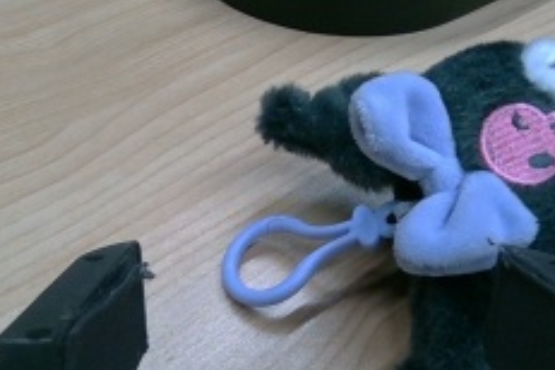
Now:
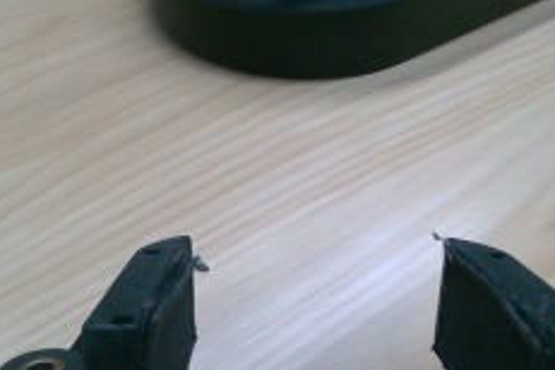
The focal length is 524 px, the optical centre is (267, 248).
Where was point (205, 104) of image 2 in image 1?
[265, 57]
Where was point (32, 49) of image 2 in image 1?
[77, 1]
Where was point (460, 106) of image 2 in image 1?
hidden
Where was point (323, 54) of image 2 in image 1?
[382, 7]
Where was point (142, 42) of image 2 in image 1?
out of view
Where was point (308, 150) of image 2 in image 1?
hidden
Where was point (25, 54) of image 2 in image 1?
[70, 6]
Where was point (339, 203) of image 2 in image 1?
hidden
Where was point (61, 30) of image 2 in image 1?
out of view
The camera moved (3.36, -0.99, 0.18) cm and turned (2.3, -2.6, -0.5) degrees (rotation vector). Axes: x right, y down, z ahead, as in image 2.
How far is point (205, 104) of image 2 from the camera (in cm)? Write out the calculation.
Same point in image 1: (265, 57)
Lens distortion: small
Corrected for the turn = (265, 57) rotated by (-2.3, 2.6, 0.5) degrees = (290, 80)
Disparity in x = 290 - 205 = 85 px
Pixels from centre = 290 - 267 = 23 px
Depth = (focal length * move right - pixels from centre * move ahead) / disparity = (524 * 3.36 - 23 * 0.18) / 85 = (1760.64 - 4.14) / 85 = 1756.5 / 85 = 20.7 cm
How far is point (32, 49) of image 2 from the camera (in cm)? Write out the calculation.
Same point in image 1: (77, 1)
Lens distortion: small
Corrected for the turn = (77, 1) rotated by (-2.3, 2.6, 0.5) degrees = (109, 28)
Disparity in x = 109 - 32 = 77 px
Pixels from centre = 109 - 267 = -158 px
Depth = (focal length * move right - pixels from centre * move ahead) / disparity = (524 * 3.36 - (-158) * 0.18) / 77 = (1760.64 - (-28.44)) / 77 = 1789.08 / 77 = 23.2 cm
